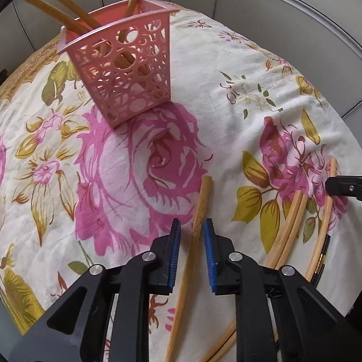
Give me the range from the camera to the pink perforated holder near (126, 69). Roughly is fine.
The depth is 10 cm.
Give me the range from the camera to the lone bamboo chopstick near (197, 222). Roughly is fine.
The depth is 13 cm.
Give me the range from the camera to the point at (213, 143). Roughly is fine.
The depth is 15 cm.
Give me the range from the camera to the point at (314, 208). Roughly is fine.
The depth is 13 cm.
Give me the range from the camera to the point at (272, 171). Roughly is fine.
The depth is 14 cm.
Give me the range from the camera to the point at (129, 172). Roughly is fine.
The depth is 14 cm.
